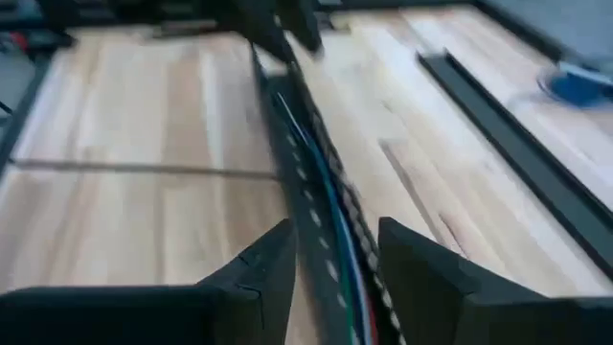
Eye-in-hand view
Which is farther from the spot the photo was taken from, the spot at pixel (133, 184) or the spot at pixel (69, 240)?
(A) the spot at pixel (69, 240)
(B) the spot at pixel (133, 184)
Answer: B
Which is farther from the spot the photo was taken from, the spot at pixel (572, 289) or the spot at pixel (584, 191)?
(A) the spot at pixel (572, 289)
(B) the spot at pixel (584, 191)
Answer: B
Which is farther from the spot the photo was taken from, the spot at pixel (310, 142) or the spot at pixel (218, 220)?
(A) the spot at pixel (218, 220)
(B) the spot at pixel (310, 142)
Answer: B
